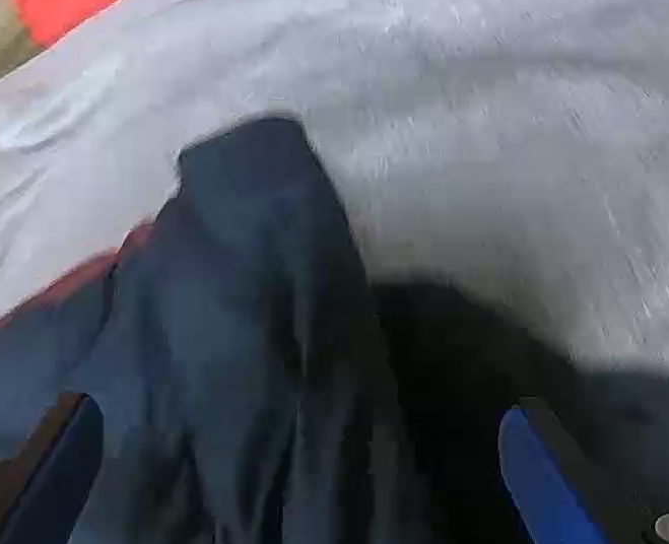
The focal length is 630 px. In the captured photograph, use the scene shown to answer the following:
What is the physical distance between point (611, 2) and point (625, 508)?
197 millimetres

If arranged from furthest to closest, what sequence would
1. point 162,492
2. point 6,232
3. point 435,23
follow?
point 6,232 > point 435,23 > point 162,492

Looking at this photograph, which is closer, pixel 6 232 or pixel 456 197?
pixel 456 197

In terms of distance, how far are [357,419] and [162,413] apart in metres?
0.055

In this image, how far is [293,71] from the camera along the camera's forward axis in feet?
0.979

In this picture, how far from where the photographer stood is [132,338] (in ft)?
0.585

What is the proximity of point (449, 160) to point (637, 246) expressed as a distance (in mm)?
77

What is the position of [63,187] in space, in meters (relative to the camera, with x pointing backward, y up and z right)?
(-0.423, 0.061, -0.198)

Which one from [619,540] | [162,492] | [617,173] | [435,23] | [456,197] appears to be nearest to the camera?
[619,540]

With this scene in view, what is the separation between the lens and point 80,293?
0.200 metres

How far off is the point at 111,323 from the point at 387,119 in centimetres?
13.5

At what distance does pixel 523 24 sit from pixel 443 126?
55mm

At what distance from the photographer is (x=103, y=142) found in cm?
41.0

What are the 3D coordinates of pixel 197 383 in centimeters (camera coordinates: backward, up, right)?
(-16.2, -3.0, -3.6)

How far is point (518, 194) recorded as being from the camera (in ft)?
0.658

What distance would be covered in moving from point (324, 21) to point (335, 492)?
23.9 centimetres

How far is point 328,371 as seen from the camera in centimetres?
15.2

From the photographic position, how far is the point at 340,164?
249mm

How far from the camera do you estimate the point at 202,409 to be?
6.22 inches

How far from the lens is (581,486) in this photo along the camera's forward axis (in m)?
0.085

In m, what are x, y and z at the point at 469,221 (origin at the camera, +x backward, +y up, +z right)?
(-0.206, 0.017, 0.046)

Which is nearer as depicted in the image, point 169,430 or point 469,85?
point 169,430

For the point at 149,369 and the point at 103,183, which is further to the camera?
the point at 103,183
